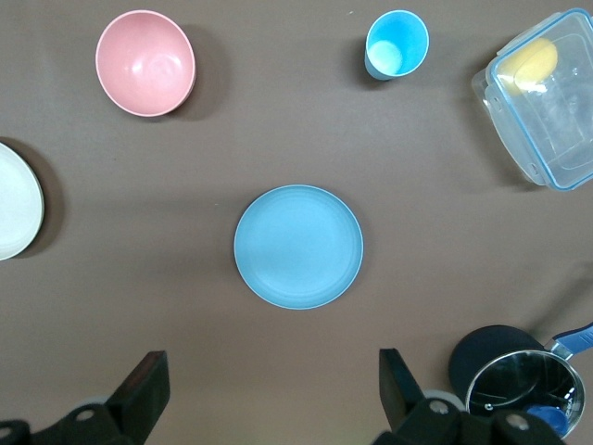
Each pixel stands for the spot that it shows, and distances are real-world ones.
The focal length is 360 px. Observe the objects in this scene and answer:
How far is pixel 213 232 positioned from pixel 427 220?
0.34 metres

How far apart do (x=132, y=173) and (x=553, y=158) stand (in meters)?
0.62

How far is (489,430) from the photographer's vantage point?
0.326ft

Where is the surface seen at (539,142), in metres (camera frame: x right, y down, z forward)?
(0.332, -0.112, 0.489)

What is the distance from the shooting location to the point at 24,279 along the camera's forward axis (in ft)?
1.94

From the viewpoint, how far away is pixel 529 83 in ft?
1.56

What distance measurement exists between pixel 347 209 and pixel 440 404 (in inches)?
17.78

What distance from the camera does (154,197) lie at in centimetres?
56.4

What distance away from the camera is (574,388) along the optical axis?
0.53 m

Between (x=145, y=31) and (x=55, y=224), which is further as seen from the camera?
(x=55, y=224)

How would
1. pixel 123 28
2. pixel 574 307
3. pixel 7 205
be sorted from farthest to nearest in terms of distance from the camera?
pixel 574 307, pixel 7 205, pixel 123 28

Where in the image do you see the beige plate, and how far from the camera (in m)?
(14, 199), 0.542 m

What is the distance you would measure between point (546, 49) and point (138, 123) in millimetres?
578

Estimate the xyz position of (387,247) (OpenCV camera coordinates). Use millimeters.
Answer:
(141, 38, 570)

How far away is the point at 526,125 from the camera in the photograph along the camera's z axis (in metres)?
0.48

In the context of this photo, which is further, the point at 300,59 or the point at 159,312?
the point at 159,312

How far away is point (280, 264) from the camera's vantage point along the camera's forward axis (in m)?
0.57

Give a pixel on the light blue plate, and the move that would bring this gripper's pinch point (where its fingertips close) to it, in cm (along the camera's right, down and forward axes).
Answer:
[298, 247], offset (1.1, -2.3, 40.6)

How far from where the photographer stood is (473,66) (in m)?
0.52
